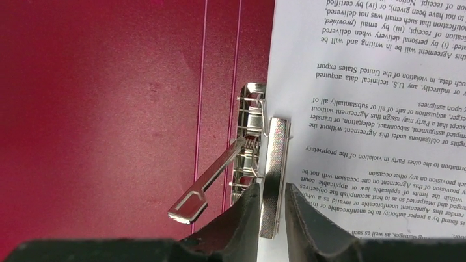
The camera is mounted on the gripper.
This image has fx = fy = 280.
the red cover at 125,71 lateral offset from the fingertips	Left: 8.4 cm
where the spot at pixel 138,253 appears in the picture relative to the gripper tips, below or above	Below
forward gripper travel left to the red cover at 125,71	5.8 cm
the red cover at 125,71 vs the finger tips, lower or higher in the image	Higher
